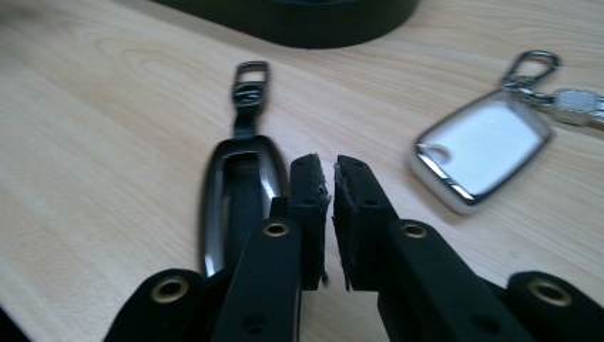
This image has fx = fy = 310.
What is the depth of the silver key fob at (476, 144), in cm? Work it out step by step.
Real span ≈ 3.9 cm
Endpoints: (450, 116), (509, 179)
Span in pixels = sqrt((509 - 450)^2 + (179 - 116)^2) = 86 px
Depth = focal length * real span / span in pixels = 310 * 3.9 / 86 = 14.1 cm
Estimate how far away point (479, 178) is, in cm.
13.3
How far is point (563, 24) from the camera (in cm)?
20.4
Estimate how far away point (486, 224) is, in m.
0.133
